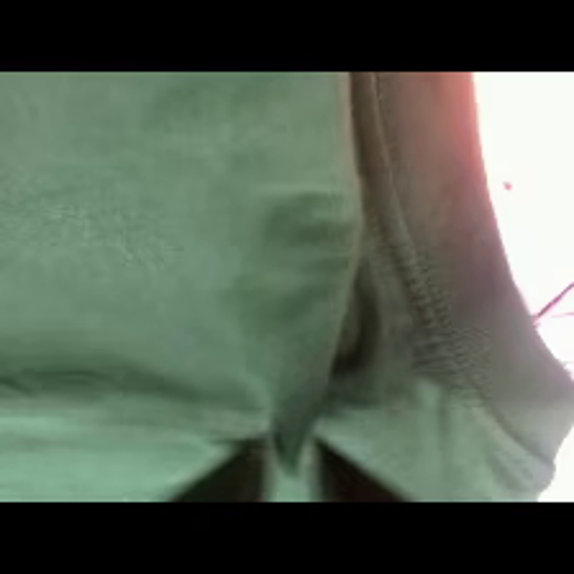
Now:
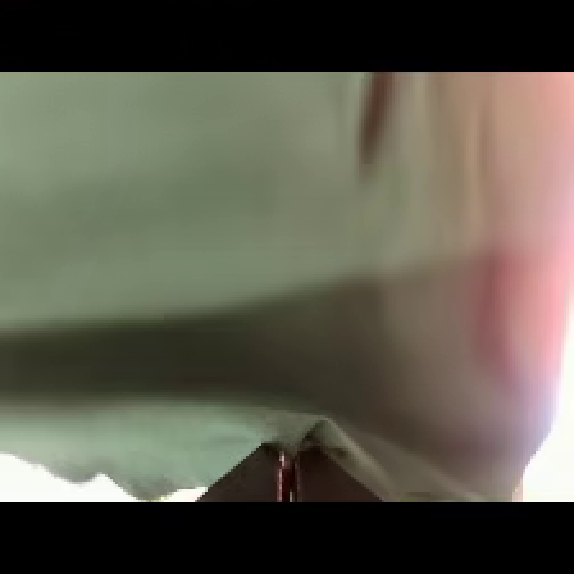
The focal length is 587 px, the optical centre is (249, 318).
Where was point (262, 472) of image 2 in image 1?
on the gripper
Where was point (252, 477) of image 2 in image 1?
on the gripper
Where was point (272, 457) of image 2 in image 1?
on the gripper
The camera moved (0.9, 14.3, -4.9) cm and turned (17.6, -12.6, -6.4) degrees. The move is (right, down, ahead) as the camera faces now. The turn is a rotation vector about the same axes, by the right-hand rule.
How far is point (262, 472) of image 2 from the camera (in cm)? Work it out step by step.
Match in image 1: it moves with the camera, so can't triangulate
Estimated depth ≈ 13.0 cm
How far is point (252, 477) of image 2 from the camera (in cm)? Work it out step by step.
Match in image 1: it moves with the camera, so can't triangulate
Estimated depth ≈ 12.6 cm
